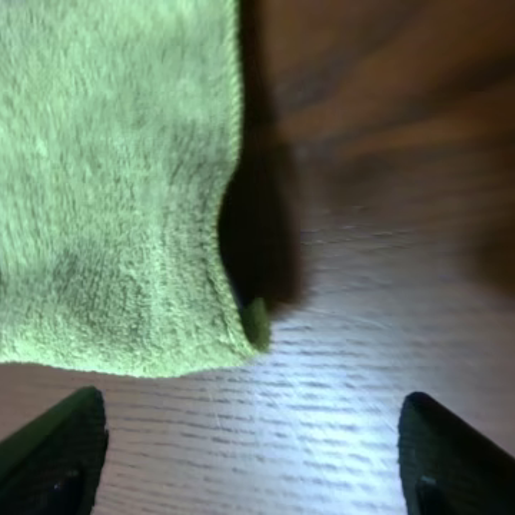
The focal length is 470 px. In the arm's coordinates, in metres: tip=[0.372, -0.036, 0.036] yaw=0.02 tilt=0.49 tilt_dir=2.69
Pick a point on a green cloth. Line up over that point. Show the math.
Green cloth: at (15, 178)
Where the gripper would land: (320, 343)
Gap right in the image ≈ -0.121 m
Gap up in the image ≈ 0.044 m
Image right, in the arm's axes = (cos(yaw), sin(yaw)) = (cos(0.02), sin(0.02)) = (1.000, 0.020)
Image up, in the arm's axes = (-sin(yaw), cos(yaw)) = (-0.020, 1.000)
Move = gap right · image right + gap up · image up = -0.121 · (1.000, 0.020) + 0.044 · (-0.020, 1.000) = (-0.122, 0.042) m
New position = tip + move = (0.372, -0.036) + (-0.122, 0.042) = (0.250, 0.006) m
Length of the move = √((-0.122)² + 0.042²) = 0.129 m
Already lined up (within 0.02 m)? 0.129 ≥ 0.02, so no
